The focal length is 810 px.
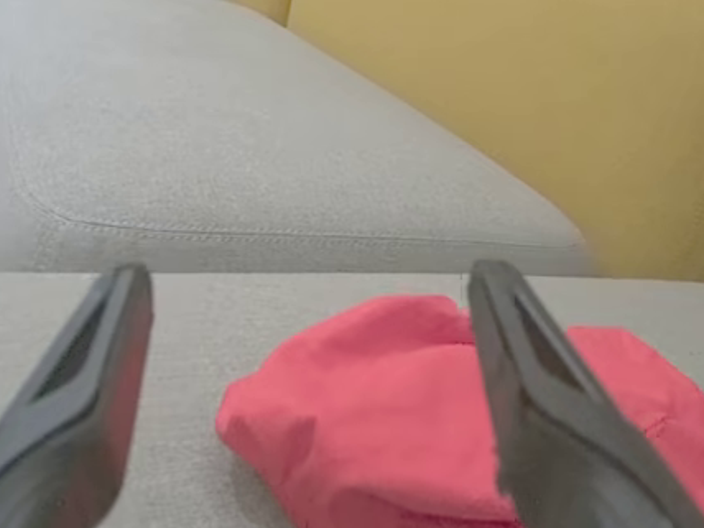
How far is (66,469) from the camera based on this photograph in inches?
2.92

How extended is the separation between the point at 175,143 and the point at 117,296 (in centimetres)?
58.7

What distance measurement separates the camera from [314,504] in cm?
24.0

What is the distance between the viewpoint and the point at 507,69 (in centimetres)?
99.0

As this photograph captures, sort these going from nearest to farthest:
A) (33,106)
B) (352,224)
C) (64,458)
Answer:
(64,458)
(352,224)
(33,106)

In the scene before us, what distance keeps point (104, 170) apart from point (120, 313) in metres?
0.54

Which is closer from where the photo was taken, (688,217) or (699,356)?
(699,356)

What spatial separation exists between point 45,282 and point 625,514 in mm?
361

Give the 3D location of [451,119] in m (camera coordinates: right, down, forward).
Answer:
(0.132, -0.196, 1.085)

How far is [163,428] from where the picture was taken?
0.944ft

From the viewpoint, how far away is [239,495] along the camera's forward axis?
26.7 centimetres

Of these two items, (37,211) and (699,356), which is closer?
(699,356)

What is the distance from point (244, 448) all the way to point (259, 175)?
421 mm

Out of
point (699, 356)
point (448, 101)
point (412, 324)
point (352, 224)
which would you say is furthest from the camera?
point (448, 101)

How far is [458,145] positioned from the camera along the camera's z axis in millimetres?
902

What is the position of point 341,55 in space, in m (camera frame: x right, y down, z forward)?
(-0.020, -0.366, 1.392)

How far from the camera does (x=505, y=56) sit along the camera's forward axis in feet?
3.25

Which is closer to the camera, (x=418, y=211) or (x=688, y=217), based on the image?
(x=418, y=211)

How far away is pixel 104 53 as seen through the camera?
866mm

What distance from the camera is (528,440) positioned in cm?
8.3

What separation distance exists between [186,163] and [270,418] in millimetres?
422

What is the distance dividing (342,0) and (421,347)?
1225mm

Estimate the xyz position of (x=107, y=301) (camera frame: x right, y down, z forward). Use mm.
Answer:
(-29, 4, 94)
